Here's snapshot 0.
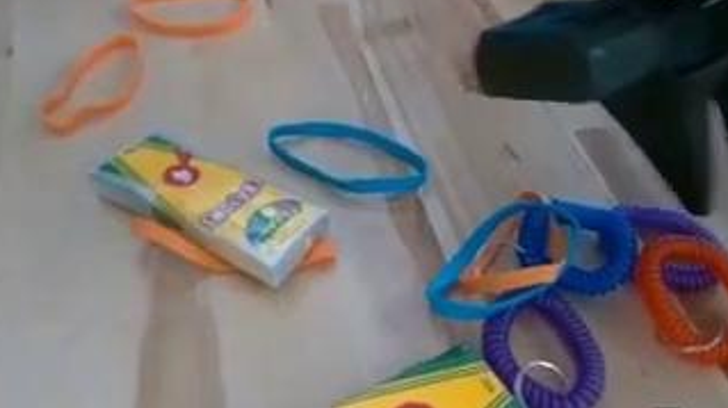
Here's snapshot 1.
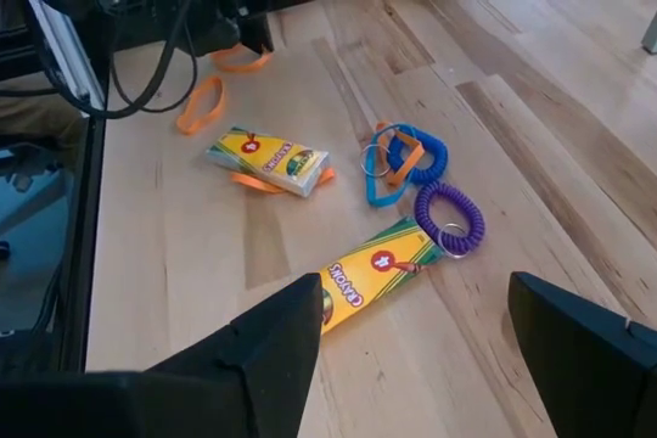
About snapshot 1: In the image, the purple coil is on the right.
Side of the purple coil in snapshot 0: right.
